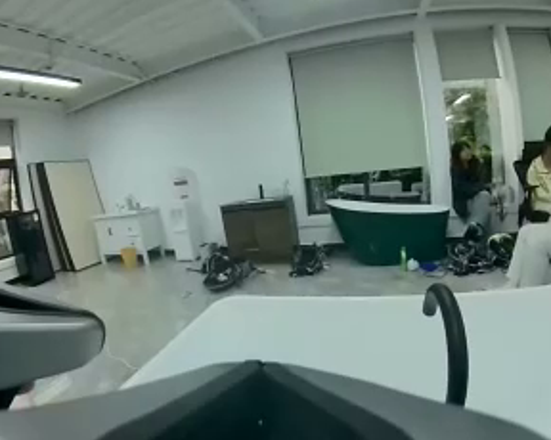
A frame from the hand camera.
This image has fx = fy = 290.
Q: In this picture, how far from the camera is the point at (x=268, y=31)?
[A] 2.04 m [B] 2.91 m
A: [B] 2.91 m
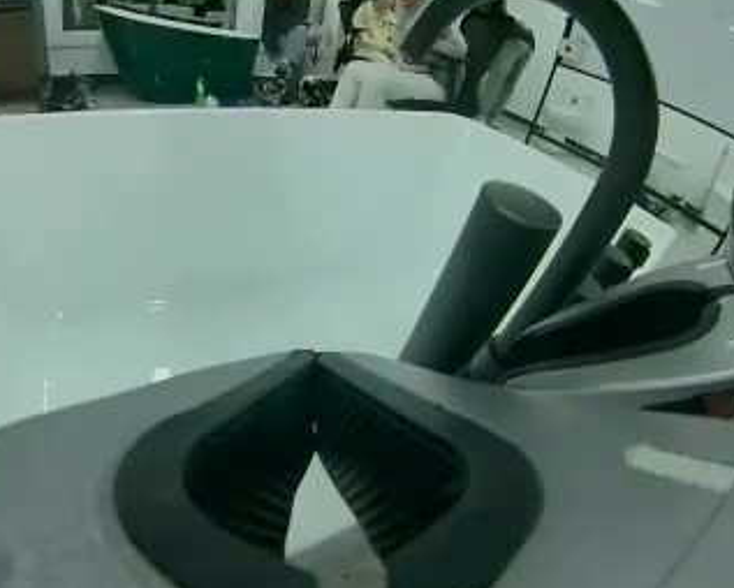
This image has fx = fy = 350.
Q: In this picture, how far from the camera is the point at (x=350, y=3)?
[A] 2.44 m [B] 5.75 m [C] 1.59 m [D] 3.75 m
A: [A] 2.44 m
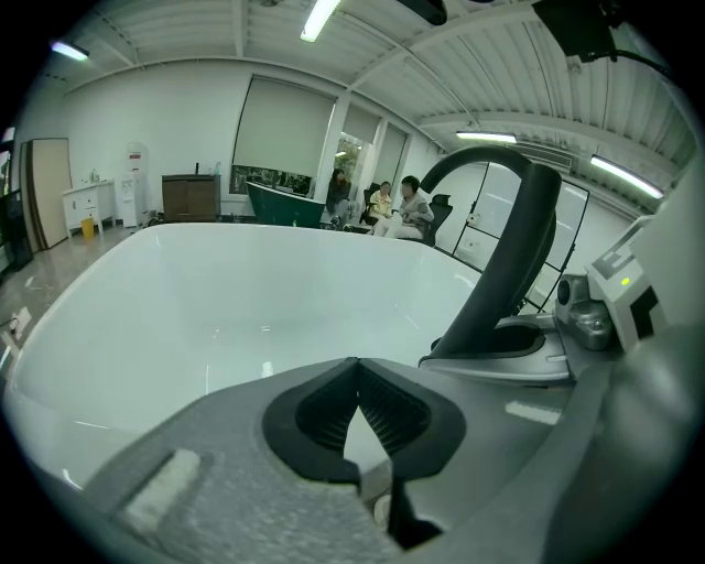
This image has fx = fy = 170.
Q: In this picture, how far from the camera is the point at (x=403, y=139)?
[A] 2.95 m [B] 5.45 m [C] 1.60 m [D] 0.86 m
A: [A] 2.95 m
